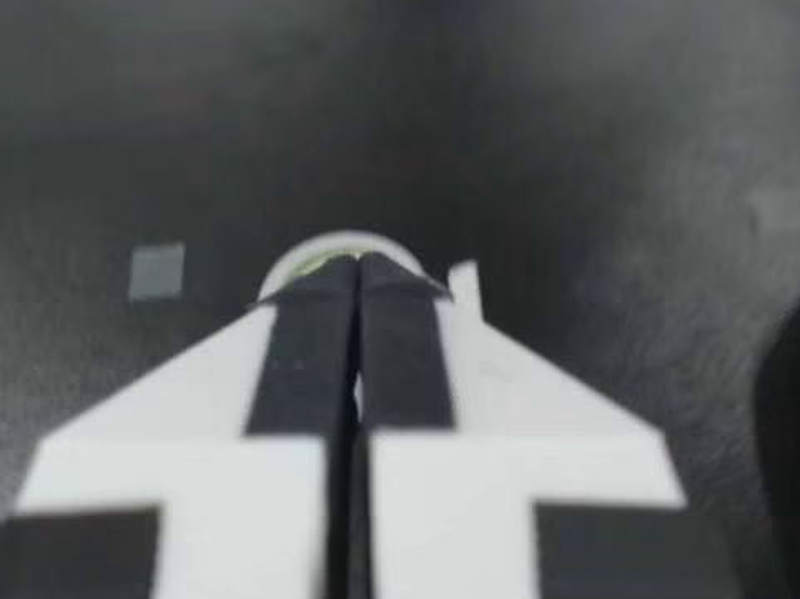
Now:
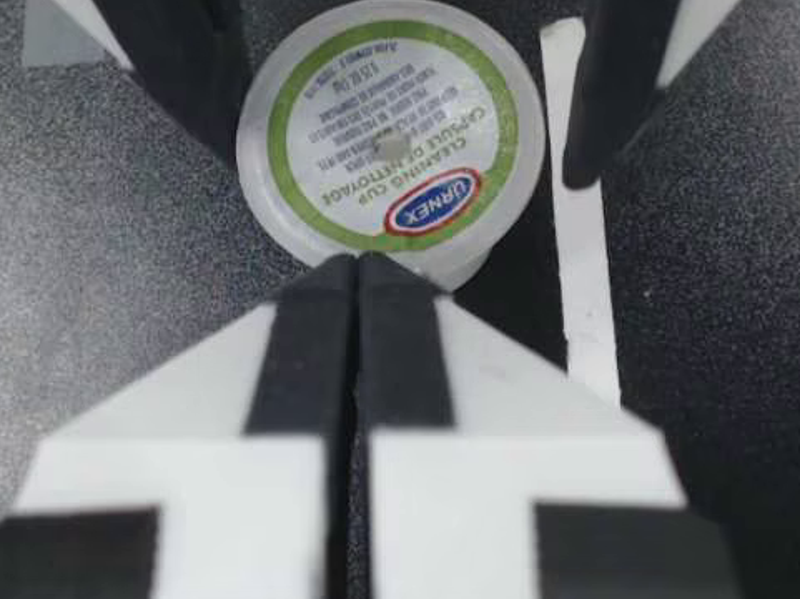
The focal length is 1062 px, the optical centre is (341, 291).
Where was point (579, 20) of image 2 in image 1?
[474, 261]
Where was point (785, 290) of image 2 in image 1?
hidden
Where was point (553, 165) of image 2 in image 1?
hidden
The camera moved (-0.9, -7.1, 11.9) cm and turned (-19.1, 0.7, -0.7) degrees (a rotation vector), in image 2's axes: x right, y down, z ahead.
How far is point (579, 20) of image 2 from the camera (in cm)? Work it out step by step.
Same point in image 1: (474, 261)
Lens distortion: small
Corrected for the turn = (474, 261) rotated by (19.1, -0.7, 0.7) degrees = (472, -109)
Shift in y = -109 - 20 = -129 px
Pixels from centre = -109 - 291 = -400 px
Depth = (focal length * move down - pixels from centre * move ahead) / shift = (1062 * (-7.1) - (-400) * 11.9) / (-129) = (-7540.2 - (-4760)) / (-129) = -2780.2 / (-129) = 21.6 cm
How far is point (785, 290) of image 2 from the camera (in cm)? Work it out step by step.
Same point in image 1: hidden, so can't triangulate
Depth by eye: about 20.0 cm
